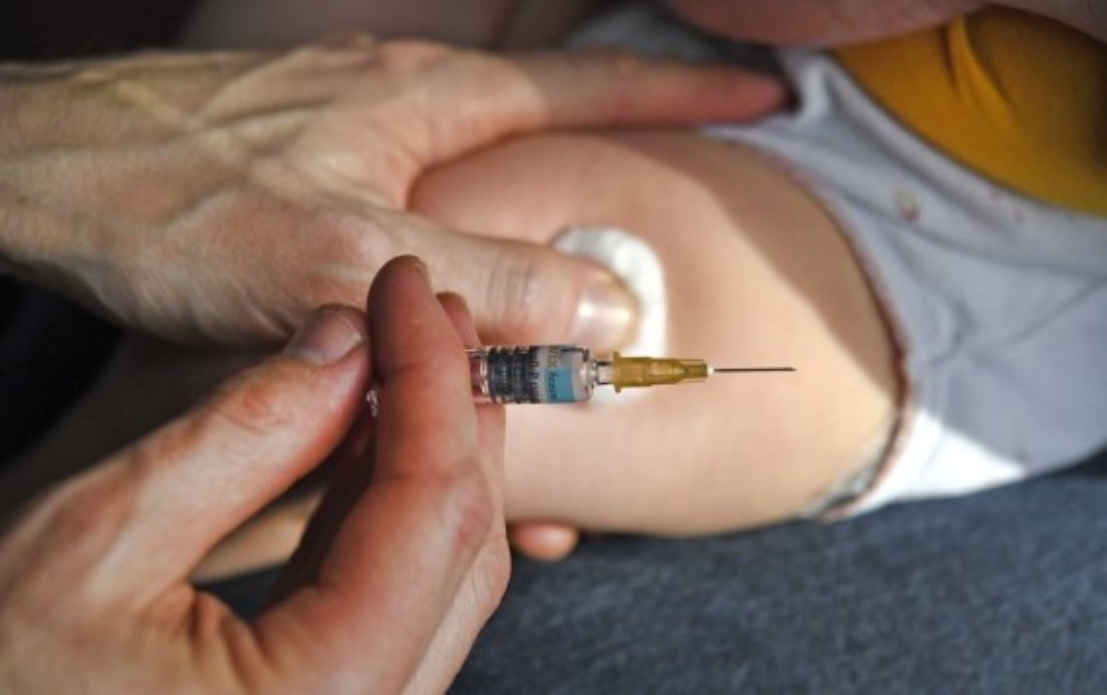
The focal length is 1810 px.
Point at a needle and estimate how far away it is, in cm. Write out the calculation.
Position in the image: (748, 369)
Edges: (711, 369), (795, 367)
Apparent size = sqrt((795 - 711)^2 + (369 - 367)^2) = 84 px
Real size ≈ 1.6 cm
Distance from the camera = focal length * real size / apparent size = 1810 * 1.6 / 84 = 34.5 cm
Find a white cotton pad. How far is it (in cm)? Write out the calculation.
Position in the image: (633, 276)
Edges: (600, 227), (658, 356)
Apparent size = sqrt((658 - 600)^2 + (356 - 227)^2) = 141 px
Real size ≈ 3.1 cm
Distance from the camera = focal length * real size / apparent size = 1810 * 3.1 / 141 = 39.8 cm
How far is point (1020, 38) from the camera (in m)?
0.372
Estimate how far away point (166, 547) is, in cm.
30.2
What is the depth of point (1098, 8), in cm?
33.9
